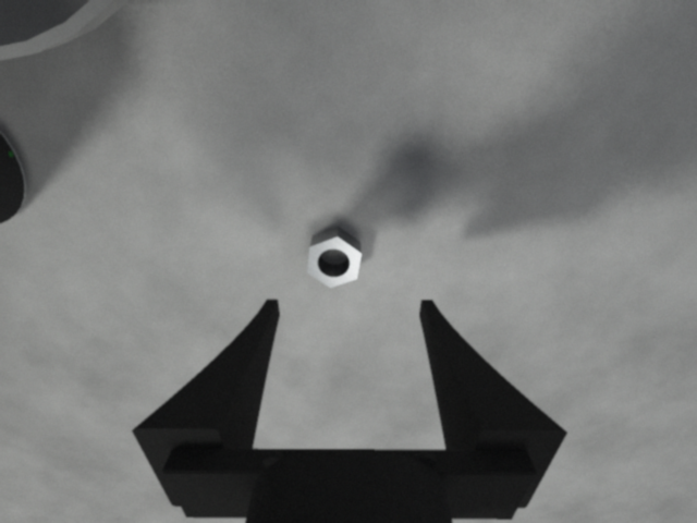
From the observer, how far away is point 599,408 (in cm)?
24.3

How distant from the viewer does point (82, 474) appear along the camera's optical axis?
286 millimetres

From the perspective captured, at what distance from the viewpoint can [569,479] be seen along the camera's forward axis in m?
0.286

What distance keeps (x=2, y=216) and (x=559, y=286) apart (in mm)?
285

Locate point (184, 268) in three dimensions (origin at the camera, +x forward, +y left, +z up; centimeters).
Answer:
(18.9, 9.1, -0.4)

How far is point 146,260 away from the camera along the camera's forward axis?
18.7 centimetres

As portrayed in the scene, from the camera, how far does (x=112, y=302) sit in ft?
0.657

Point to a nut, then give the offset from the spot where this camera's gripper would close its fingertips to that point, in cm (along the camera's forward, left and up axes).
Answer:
(331,270), offset (3.2, 0.9, 1.5)

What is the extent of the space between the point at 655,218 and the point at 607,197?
30mm

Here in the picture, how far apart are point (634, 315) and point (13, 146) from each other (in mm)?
339

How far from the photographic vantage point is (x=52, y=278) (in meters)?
0.193

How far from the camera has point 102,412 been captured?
0.248m

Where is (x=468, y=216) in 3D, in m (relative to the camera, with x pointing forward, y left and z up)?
(0.173, -0.061, 0.023)

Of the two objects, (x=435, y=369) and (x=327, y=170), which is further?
(x=327, y=170)

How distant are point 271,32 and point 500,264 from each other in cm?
15.5

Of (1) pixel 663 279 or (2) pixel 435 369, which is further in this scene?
(1) pixel 663 279

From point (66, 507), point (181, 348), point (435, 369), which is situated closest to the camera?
point (435, 369)

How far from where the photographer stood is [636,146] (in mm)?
157
